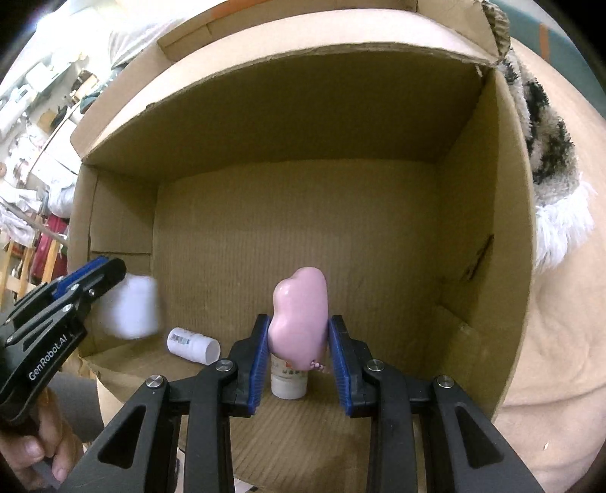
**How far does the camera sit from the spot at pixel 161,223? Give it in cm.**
21.3 centimeters.

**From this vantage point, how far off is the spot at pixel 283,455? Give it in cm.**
9.3 centimeters.

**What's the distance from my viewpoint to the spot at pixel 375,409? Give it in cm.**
6.1 centimeters.

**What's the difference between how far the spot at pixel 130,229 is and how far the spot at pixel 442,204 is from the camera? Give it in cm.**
5.9 centimeters.

